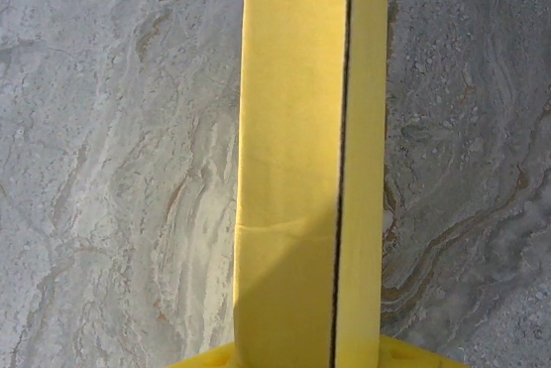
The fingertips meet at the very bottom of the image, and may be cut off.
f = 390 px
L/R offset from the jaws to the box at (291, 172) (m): 0.003 to the left
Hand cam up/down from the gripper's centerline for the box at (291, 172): up
